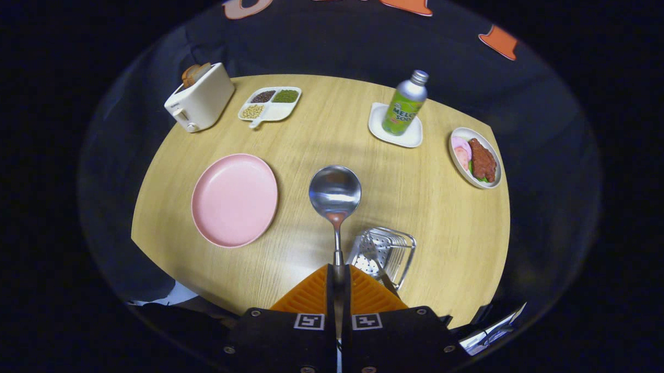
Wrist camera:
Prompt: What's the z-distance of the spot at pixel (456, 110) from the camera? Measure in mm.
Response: 455 millimeters

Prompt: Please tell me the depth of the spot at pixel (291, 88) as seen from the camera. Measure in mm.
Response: 450 millimeters

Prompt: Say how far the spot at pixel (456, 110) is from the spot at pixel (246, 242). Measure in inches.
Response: 29.1 inches

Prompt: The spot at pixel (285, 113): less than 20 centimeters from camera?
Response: No

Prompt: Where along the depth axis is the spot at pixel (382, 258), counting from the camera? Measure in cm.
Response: 29.1 centimeters

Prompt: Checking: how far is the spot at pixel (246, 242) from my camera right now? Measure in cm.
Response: 27.8 centimeters

